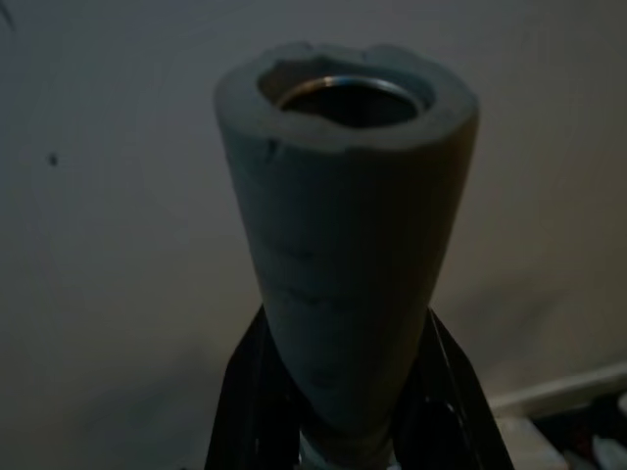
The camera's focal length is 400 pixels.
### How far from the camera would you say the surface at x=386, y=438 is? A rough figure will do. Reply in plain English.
Its depth is about 8 cm.

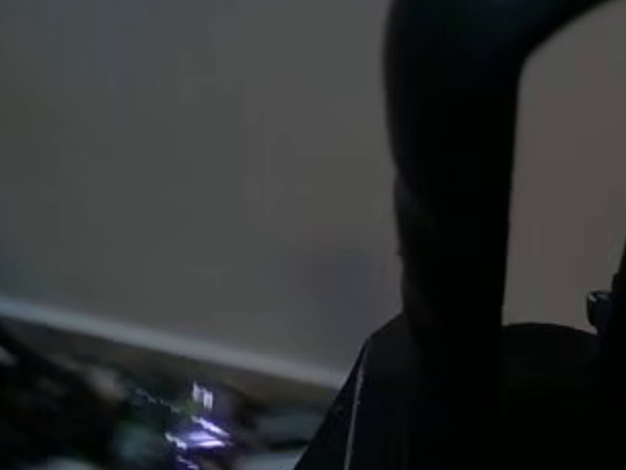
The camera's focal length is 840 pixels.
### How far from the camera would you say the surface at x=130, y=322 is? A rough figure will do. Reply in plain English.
Its depth is about 68 cm.

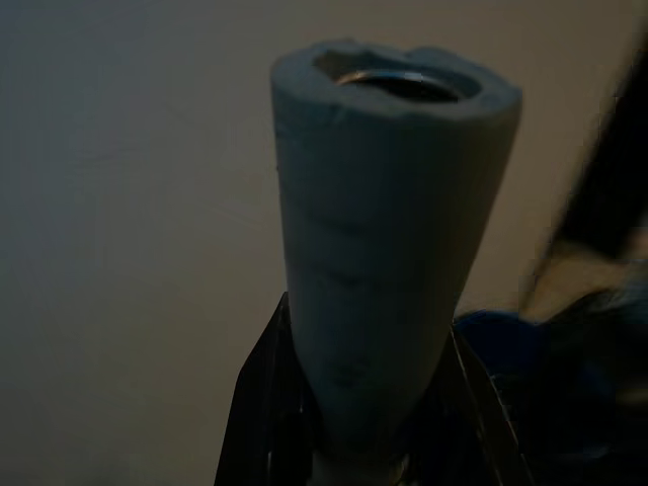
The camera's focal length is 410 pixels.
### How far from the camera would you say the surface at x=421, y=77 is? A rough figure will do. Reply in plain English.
Its depth is about 7 cm.

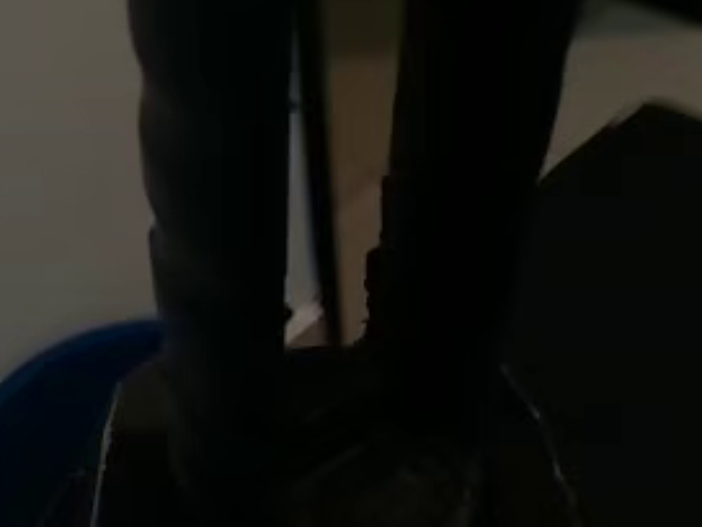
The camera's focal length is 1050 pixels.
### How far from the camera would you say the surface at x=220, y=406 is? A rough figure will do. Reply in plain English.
Its depth is about 7 cm.

